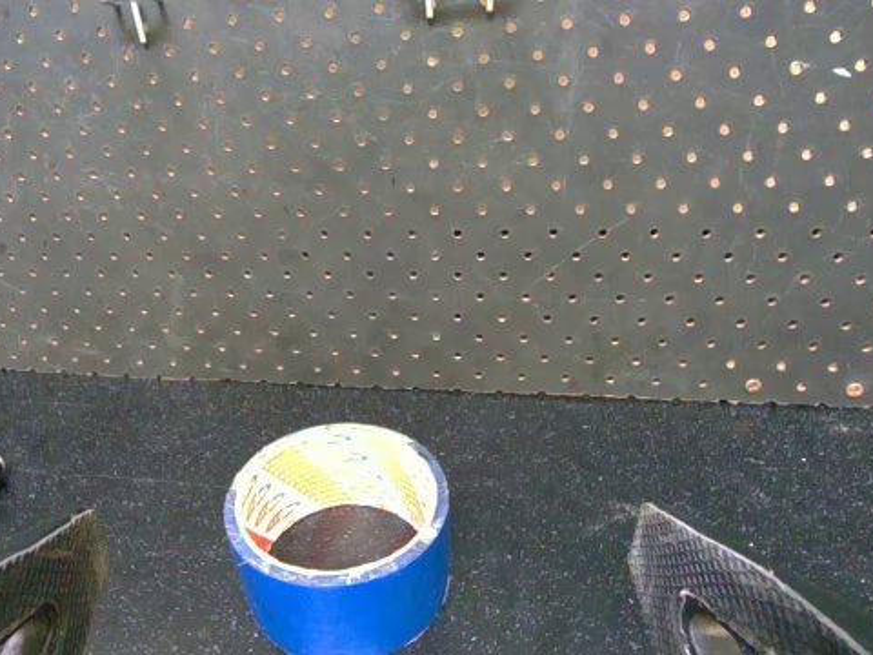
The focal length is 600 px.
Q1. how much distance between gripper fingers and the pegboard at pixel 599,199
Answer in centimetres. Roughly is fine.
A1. Approximately 26 centimetres.

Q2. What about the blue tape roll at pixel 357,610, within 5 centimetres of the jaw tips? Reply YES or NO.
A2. NO

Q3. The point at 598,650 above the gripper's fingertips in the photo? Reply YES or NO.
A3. NO.

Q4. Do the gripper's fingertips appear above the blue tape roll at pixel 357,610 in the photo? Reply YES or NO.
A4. YES.

